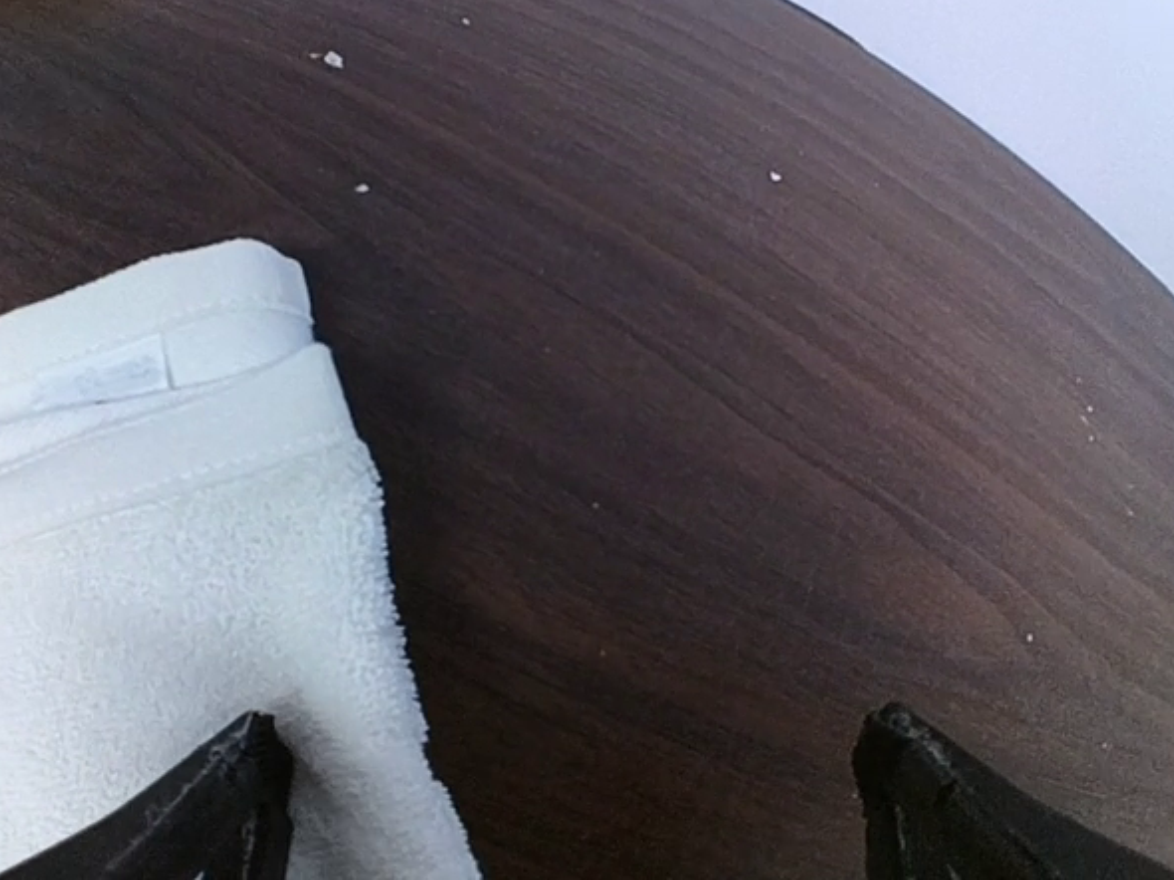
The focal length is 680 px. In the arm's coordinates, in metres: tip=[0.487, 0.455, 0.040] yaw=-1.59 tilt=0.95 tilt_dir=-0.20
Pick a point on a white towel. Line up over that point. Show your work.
White towel: at (154, 550)
Spot straight below the gripper: (549, 757)
Offset right in the picture ≈ -0.068 m
Offset up in the picture ≈ 0.026 m
Picture right, in the arm's axes = (cos(yaw), sin(yaw)) = (cos(-1.59), sin(-1.59)) = (-0.019, -1.000)
Picture up, in the arm's axes = (-sin(yaw), cos(yaw)) = (1.000, -0.019)
Move = offset right · picture right + offset up · picture up = -0.068 · (-0.019, -1.000) + 0.026 · (1.000, -0.019) = (0.027, 0.068) m
New position = tip + move = (0.487, 0.455) + (0.027, 0.068) = (0.514, 0.523) m
Distance to move = √(0.027² + 0.068²) = 0.073 m
Lined up already (within 0.02 m)? 0.073 ≥ 0.02, so no
